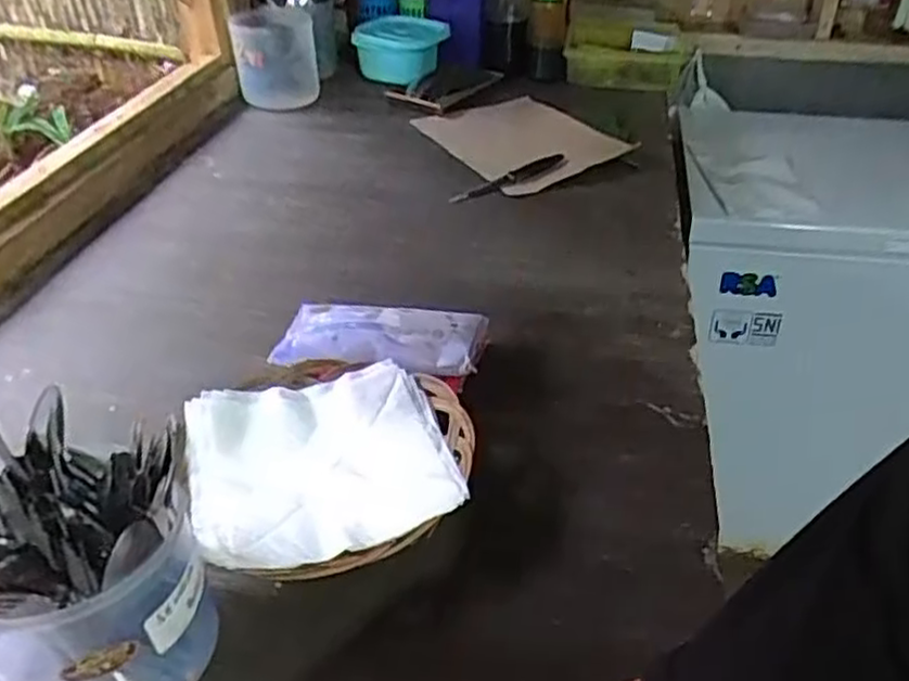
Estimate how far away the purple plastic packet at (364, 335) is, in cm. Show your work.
Endpoints: (284, 332), (482, 345)
Real size ≈ 19.6 cm
Size in pixels = √((482 − 284)² + (345 − 332)²) = 198 px
Focal length ≈ 780 px
Distance from the camera = focal length × real size / size in pixels = 780 × 19.6 / 198 = 77.2 cm
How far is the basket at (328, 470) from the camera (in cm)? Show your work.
Endpoints: (187, 470), (470, 470)
Real size ≈ 24.2 cm
Size in pixels = 470 − 187 = 283 px
Distance from the camera = focal length × real size / size in pixels = 780 × 24.2 / 283 = 66.7 cm
